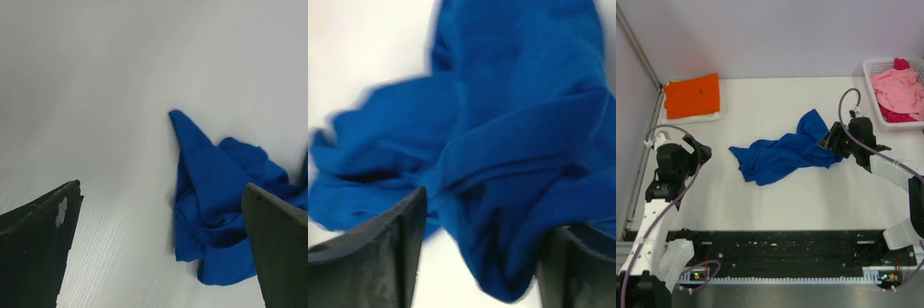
Input: What lateral offset do the fingertips have to make up to be aligned with the blue t-shirt at (520, 147)? Use meters.
Output: 0.017 metres right
